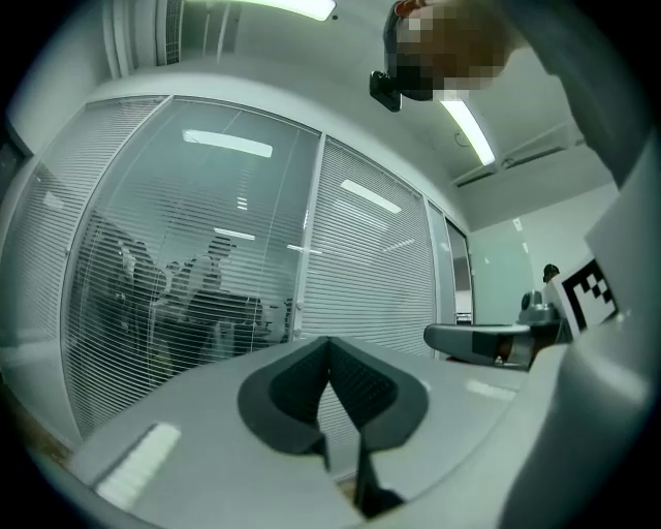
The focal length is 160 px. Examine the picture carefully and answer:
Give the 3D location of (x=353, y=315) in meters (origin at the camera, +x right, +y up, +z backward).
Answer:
(0.107, -0.248, -0.718)

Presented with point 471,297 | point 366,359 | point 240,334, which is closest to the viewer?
point 366,359

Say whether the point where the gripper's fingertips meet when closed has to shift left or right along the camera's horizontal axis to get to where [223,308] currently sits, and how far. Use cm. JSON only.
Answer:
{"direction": "left", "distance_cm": 39.8}

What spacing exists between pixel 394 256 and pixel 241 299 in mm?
853

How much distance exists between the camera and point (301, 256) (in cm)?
66.5

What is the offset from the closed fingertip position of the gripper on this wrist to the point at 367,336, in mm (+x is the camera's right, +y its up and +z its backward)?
(170, -308, -614)

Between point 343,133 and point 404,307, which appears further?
point 343,133

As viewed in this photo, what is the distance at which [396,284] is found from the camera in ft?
2.919

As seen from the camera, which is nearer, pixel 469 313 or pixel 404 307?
pixel 404 307

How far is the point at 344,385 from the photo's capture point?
3.33 inches

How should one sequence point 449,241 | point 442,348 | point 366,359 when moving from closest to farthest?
1. point 366,359
2. point 442,348
3. point 449,241

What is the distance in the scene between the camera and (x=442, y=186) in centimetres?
168.7

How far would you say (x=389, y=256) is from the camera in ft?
3.006

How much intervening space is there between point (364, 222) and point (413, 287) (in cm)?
54.1

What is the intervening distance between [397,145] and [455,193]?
54.44 inches

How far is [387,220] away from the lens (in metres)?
0.988

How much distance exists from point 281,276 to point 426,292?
98.9 centimetres

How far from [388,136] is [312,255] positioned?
5.281ft

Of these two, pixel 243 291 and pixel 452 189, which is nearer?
pixel 243 291

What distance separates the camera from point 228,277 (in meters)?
0.519

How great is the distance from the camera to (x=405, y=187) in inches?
47.82

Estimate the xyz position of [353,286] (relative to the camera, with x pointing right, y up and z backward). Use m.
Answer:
(0.110, -0.113, -0.754)

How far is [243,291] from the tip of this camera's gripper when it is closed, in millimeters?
545

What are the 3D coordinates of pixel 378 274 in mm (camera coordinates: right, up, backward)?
(263, -59, -845)

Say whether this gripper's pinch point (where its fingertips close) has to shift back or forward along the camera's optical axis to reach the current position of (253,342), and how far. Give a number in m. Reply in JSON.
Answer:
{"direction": "forward", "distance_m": 0.400}

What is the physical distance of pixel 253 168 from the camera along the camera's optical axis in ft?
2.114

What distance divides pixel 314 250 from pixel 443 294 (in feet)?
3.693
